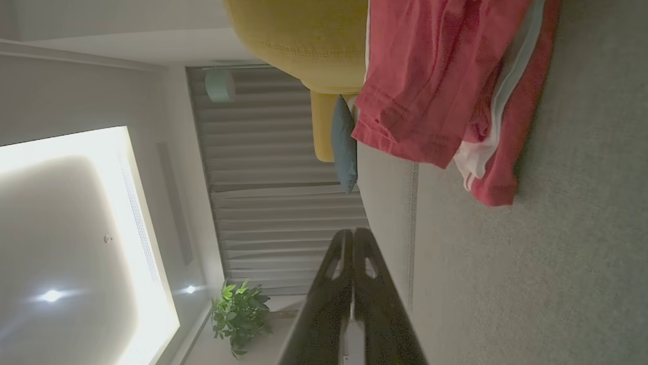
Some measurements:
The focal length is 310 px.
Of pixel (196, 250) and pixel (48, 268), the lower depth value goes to pixel (48, 268).
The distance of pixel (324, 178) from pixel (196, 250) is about 6.2ft.
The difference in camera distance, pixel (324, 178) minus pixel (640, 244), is 12.7ft.
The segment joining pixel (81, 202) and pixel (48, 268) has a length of 1.7ft.
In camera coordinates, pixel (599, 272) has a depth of 0.4ft.
